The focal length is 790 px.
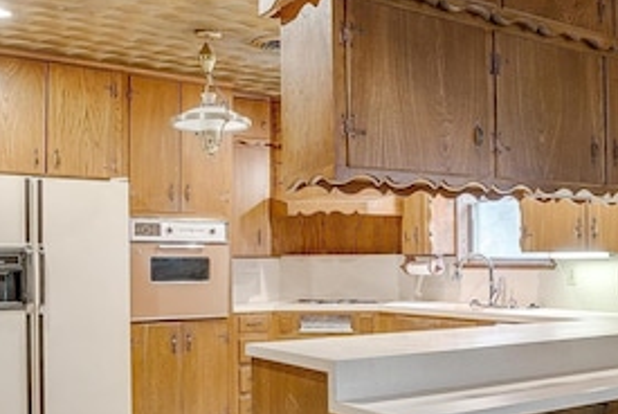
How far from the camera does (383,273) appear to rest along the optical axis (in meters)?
6.71

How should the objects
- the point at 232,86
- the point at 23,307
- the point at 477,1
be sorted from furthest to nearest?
the point at 232,86, the point at 23,307, the point at 477,1

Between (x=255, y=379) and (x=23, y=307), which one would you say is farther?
(x=23, y=307)

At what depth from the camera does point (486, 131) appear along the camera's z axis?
9.73 ft

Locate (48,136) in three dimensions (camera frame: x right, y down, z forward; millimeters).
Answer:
(-1610, -430, 5416)

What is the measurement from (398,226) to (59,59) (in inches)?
109

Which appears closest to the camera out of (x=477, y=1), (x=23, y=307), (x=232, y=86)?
(x=477, y=1)

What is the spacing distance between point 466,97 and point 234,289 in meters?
4.05

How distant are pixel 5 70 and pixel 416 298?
340cm

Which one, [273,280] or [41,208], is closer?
[41,208]

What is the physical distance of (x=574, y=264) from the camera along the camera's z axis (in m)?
4.92

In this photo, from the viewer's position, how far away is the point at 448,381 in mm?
2779

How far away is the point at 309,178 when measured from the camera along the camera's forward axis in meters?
2.78

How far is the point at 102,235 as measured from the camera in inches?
213

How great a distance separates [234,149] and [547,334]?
3608 mm

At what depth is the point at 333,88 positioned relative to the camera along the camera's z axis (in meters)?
2.65

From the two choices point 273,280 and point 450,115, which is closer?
point 450,115

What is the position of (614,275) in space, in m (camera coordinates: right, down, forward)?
(1.88, 0.42, 4.62)

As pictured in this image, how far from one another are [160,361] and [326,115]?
11.4 ft

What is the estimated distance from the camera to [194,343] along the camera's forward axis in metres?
5.80

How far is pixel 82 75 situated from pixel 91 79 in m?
0.06

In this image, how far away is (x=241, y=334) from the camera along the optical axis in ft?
19.7

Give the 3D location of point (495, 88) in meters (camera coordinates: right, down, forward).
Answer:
(0.72, -0.45, 2.99)
